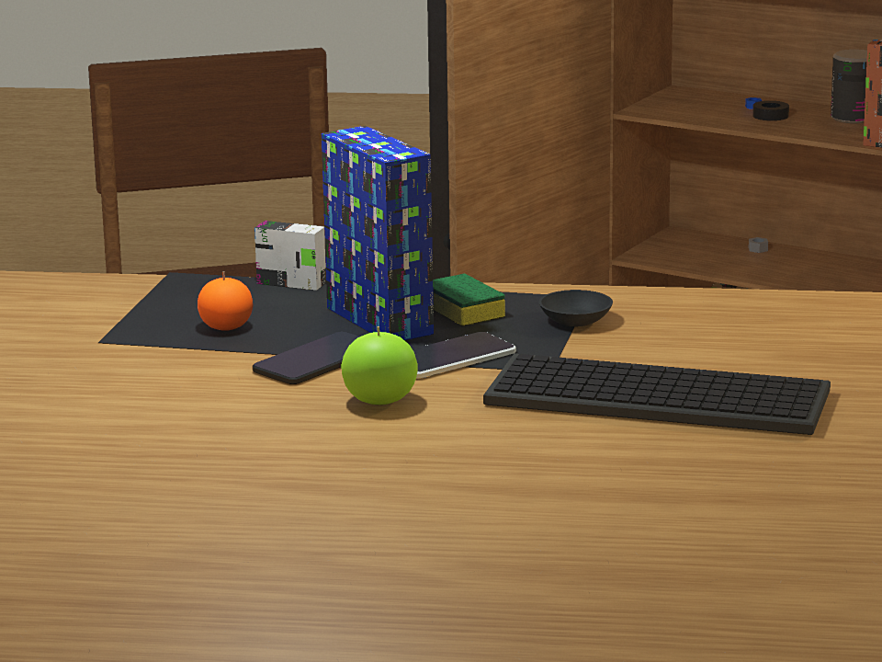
Prompt: Compute the norm of the vector from the keyboard located at column 660, row 393 to the sponge located at column 467, row 300.
Response: Roughly 0.35 m.

Prompt: Distance between the box located at column 290, row 255 and the phone located at column 307, row 359 please
Response: I'd say 0.28 m.

Prompt: Looking at this photo, what's the depth of the phone located at column 307, row 359?
Response: 2.79 m, roughly.

Prompt: distance camera the box located at column 290, row 255
Response: The box located at column 290, row 255 sits about 3.04 m away.

Prompt: Which lies at the greater depth: point column 697, row 476 or the sponge located at column 467, row 300?
Response: The sponge located at column 467, row 300 lies farther out.

Prompt: Find the distance between point column 458, row 102 and point column 386, row 299.
Response: Somewhere around 1.05 m.

Prompt: Does the camera see the keyboard located at column 660, row 393 from a shorter distance than point column 438, row 234? (Y/N)
Response: Y

